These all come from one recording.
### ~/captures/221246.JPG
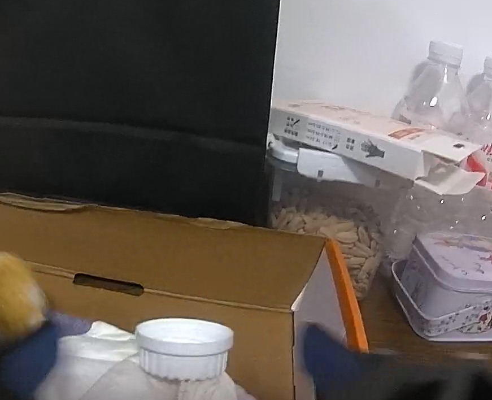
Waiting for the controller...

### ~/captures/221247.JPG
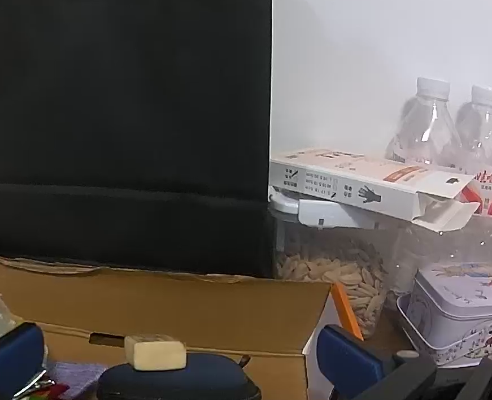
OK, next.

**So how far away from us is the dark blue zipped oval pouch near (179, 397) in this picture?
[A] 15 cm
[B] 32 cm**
[A]

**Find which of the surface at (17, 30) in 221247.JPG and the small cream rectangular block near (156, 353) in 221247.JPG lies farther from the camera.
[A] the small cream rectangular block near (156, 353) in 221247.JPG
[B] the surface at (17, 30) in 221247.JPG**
[B]

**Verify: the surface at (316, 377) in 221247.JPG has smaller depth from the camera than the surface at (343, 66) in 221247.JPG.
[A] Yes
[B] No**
[A]

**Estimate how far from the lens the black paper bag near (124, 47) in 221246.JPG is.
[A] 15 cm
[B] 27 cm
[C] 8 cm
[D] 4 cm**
[B]

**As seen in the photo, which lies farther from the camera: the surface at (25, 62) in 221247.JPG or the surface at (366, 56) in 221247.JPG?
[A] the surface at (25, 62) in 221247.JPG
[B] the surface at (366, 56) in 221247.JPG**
[B]

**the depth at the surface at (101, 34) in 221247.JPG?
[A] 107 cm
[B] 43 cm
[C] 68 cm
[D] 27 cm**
[D]

